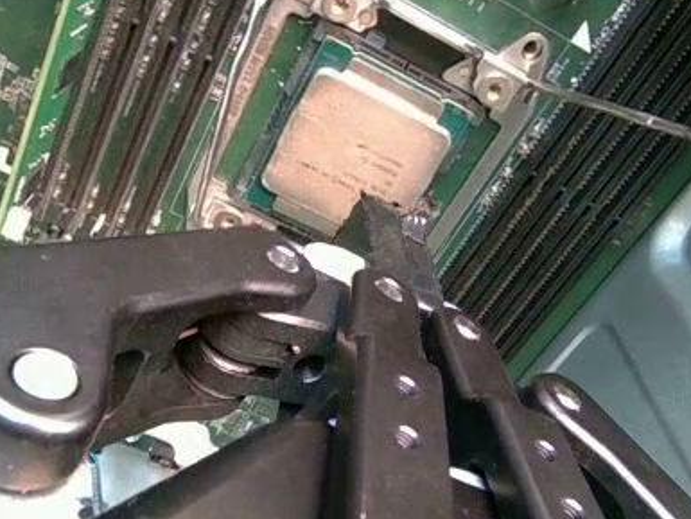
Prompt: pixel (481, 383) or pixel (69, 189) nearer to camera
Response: pixel (481, 383)

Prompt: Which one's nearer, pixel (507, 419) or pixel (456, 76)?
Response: pixel (507, 419)

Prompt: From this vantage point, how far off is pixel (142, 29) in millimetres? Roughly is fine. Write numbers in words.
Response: one hundred eighty-one millimetres

